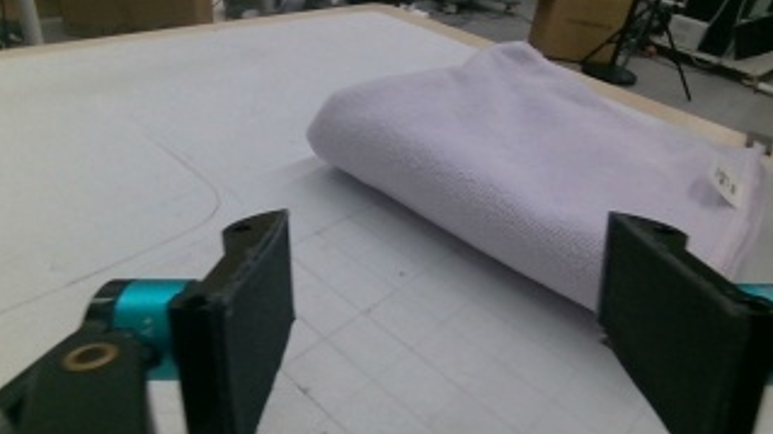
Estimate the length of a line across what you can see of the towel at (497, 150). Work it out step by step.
Physical size ≈ 18.2 cm
Opposite edges: (355, 87), (741, 258)
Size in the image = √((741 - 355)² + (258 - 87)²) = 422 px
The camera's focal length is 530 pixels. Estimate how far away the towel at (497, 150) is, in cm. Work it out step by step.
Distance from the camera = focal length · physical size / size in the image = 530 · 18.2 / 422 = 22.9 cm
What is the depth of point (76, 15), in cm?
204.5
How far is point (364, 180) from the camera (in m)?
0.253
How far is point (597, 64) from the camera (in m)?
2.676
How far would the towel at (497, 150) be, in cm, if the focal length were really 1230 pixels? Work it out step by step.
Distance from the camera = focal length · physical size / size in the image = 1230 · 18.2 / 422 = 53.0 cm
